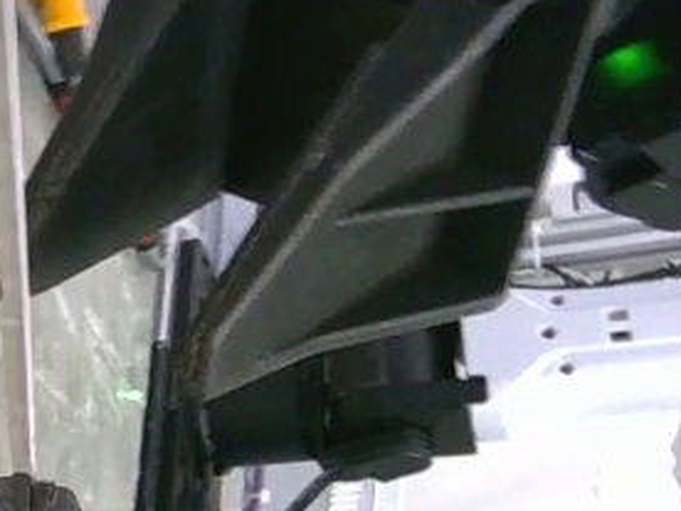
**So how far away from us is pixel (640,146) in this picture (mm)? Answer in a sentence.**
From the viewpoint of this photo, pixel (640,146) is 319 mm away.

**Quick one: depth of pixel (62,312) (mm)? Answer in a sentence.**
Seen from the camera, pixel (62,312) lies at a depth of 444 mm.

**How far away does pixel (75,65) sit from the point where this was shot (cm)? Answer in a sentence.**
The camera sees pixel (75,65) at a depth of 45.9 cm.

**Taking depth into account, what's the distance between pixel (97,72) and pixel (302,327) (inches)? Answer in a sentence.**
From pixel (97,72) to pixel (302,327) it is 2.3 in.

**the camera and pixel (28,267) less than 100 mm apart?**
no

